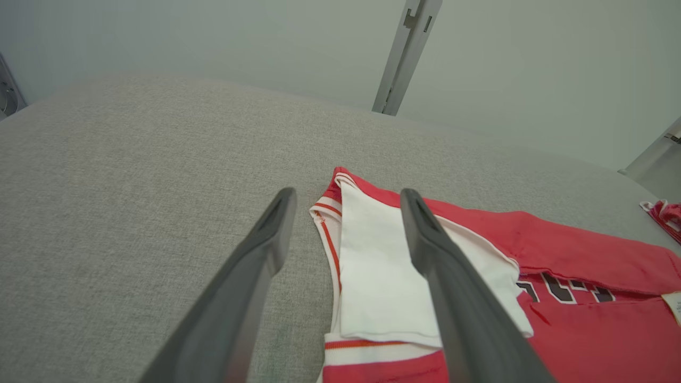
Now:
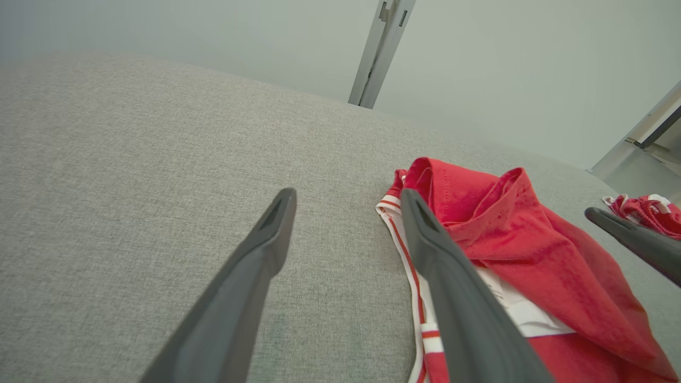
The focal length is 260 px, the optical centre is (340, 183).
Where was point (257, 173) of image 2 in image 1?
[302, 189]
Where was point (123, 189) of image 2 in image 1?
[186, 207]
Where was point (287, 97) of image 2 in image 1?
[320, 111]
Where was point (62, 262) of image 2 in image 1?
[142, 277]
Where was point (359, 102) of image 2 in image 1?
[383, 109]
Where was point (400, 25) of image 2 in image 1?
[424, 31]
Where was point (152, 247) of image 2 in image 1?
[218, 261]
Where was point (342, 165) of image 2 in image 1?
[379, 178]
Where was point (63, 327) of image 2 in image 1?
[148, 337]
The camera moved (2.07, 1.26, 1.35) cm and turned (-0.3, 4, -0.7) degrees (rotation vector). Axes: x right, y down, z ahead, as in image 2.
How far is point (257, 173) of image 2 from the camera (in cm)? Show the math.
Match in image 1: (302, 189)
Lens distortion: small
Without the rotation = (302, 189) rotated by (0.3, -4, 0.7) degrees = (283, 187)
Parallax in x = 283 - 257 = 26 px
Pixels from centre = 283 - 340 = -57 px
Depth = (focal length * move right - pixels from centre * move ahead) / parallax = (260 * 2.07 - (-57) * 1.35) / 26 = (538.2 - (-76.95)) / 26 = 615.15 / 26 = 23.7 cm
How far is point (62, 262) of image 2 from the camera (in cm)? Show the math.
Match in image 1: (142, 277)
Lens distortion: too large to triangulate
Depth ~ 14.2 cm
